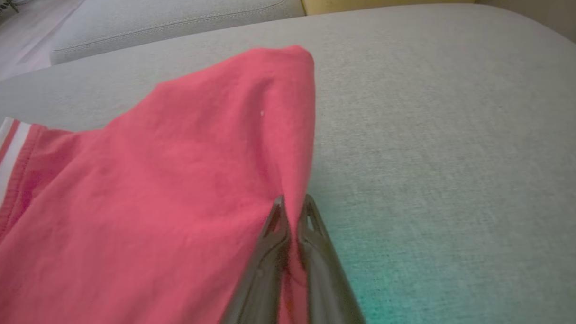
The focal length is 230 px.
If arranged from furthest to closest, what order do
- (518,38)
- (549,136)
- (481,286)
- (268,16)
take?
(268,16), (518,38), (549,136), (481,286)

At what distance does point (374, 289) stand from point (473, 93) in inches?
7.12

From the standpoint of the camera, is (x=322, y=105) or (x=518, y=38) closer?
(x=322, y=105)

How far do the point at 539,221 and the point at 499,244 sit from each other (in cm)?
3.0

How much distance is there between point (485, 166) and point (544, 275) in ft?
0.22

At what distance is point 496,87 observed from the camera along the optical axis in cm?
19.3

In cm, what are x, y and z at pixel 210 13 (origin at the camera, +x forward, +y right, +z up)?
(47.1, -15.0, 28.5)

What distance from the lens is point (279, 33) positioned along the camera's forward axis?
0.980ft

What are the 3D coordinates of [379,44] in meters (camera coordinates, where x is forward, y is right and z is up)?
(0.258, 0.098, 0.125)

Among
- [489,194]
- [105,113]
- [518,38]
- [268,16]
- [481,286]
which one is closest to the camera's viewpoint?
[481,286]

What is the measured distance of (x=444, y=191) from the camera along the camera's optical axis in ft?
0.45

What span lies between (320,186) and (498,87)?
18.0 cm

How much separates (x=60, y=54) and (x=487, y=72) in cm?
70.6

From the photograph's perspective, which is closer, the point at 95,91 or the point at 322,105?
the point at 322,105

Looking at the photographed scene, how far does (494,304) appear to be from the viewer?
101 mm

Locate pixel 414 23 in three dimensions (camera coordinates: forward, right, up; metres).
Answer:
(0.292, 0.154, 0.169)

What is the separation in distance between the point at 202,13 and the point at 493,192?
0.54m

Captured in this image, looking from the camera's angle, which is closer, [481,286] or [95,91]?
[481,286]

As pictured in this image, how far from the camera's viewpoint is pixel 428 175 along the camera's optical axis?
146mm

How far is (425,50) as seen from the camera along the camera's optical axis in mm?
244

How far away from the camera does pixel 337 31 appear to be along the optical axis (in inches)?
11.43

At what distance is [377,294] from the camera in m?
0.11

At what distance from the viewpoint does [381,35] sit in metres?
0.27
